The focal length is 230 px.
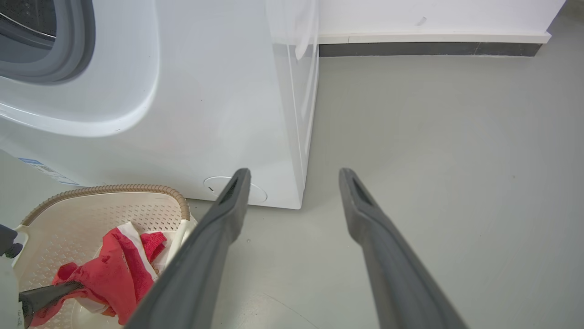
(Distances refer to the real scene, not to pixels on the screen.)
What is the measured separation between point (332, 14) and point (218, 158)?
0.630 metres

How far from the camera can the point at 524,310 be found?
0.325 m

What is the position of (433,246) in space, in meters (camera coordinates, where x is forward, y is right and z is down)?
(0.397, 0.258, 0.155)

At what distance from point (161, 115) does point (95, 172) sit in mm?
306

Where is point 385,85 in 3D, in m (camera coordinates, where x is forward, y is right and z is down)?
(0.664, 0.284, -0.224)

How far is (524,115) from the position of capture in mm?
541

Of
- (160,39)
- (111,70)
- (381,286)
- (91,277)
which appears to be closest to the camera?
(381,286)

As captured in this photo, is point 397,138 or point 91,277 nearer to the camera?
point 91,277

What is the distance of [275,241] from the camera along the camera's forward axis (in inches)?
17.13

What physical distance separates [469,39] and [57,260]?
44.81 inches

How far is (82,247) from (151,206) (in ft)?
0.607

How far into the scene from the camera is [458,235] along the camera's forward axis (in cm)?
40.2

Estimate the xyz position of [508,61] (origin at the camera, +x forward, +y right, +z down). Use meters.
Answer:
(0.667, 0.685, -0.312)

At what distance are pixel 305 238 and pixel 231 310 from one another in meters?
0.176

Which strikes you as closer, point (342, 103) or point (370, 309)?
point (370, 309)

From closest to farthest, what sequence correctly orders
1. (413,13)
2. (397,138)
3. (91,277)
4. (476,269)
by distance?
(91,277) → (476,269) → (397,138) → (413,13)

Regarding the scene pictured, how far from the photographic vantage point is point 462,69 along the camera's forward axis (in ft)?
2.184

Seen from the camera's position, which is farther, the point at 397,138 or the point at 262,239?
the point at 397,138

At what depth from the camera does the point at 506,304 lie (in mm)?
334

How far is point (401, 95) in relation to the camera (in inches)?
24.87

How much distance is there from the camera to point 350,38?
73.3cm

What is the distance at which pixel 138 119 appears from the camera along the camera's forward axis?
272 mm

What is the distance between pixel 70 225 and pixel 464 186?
768 mm
